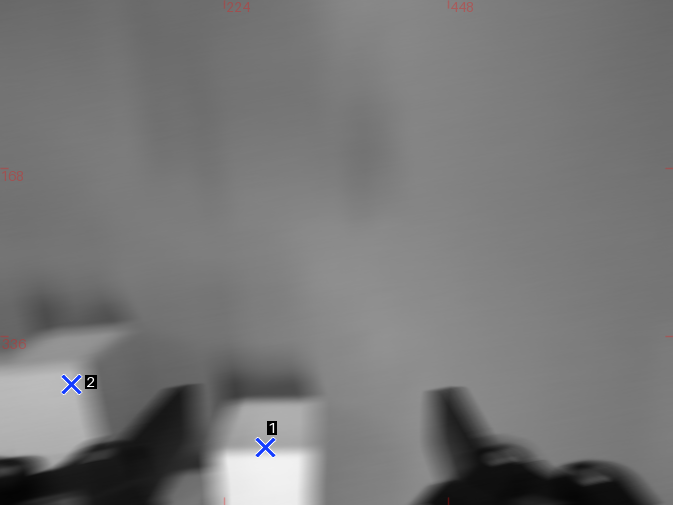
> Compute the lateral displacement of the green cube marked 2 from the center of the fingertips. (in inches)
5.5 in to the left
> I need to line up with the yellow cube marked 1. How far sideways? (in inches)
1.3 in to the left
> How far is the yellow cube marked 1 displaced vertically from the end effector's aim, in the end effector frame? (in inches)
2.2 in down
